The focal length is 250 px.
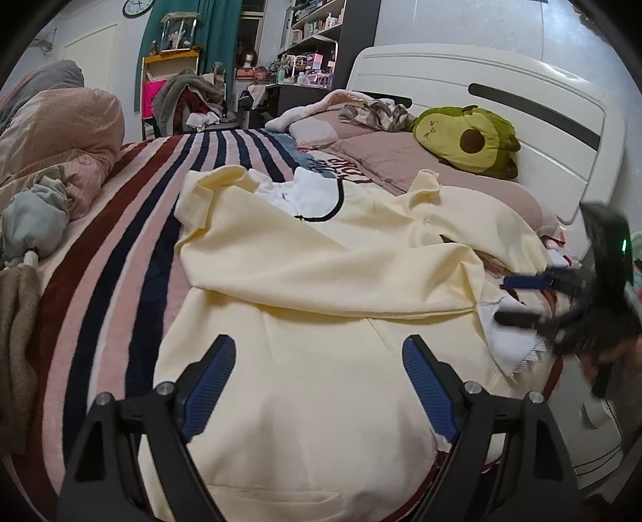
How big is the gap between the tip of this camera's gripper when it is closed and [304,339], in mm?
65

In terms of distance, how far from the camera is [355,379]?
0.540 feet

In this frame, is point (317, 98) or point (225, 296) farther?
point (317, 98)

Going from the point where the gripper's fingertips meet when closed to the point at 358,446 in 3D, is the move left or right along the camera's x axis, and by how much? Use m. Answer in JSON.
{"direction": "right", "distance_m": 0.026}

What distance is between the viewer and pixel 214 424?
0.126 metres

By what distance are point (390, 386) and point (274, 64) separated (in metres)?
3.091

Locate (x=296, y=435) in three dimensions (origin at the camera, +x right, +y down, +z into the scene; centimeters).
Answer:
(-1.5, 10.7, 13.4)

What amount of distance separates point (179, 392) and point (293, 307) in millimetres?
145

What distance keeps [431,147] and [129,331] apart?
2.752 feet

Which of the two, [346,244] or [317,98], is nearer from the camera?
[346,244]

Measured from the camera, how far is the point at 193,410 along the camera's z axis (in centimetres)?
6.4

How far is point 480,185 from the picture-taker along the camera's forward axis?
0.450 m

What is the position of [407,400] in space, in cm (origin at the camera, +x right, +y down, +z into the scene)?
(6.4, 9.4, 15.3)

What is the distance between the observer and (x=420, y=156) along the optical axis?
0.622 meters

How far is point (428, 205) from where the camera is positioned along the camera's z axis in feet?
1.183

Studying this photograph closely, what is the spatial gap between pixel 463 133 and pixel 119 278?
0.849 meters

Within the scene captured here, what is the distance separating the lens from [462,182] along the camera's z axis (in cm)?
48.2

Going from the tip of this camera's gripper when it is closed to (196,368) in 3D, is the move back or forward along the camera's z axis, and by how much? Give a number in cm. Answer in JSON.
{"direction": "back", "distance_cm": 4.8}

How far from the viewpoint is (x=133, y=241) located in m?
0.276

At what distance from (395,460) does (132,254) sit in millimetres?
359

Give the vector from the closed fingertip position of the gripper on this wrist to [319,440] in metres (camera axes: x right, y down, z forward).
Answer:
(0.000, 0.076, 0.003)

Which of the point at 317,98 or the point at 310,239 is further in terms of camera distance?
the point at 317,98

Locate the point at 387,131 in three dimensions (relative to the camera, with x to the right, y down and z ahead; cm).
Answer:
(23.9, -48.9, 74.1)

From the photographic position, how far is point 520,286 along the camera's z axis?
0.204 metres

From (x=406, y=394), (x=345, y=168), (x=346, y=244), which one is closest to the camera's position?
(x=406, y=394)

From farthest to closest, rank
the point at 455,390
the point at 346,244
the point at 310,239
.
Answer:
the point at 346,244, the point at 310,239, the point at 455,390

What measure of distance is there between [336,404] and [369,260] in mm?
146
